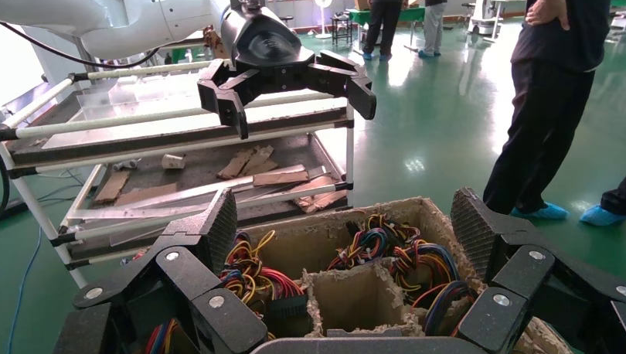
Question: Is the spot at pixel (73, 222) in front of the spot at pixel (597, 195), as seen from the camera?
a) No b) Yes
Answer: b

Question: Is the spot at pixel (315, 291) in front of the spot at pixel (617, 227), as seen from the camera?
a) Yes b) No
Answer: a

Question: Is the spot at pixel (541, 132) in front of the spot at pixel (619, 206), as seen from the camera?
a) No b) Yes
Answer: b

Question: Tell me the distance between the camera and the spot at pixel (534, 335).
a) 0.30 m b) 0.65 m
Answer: a

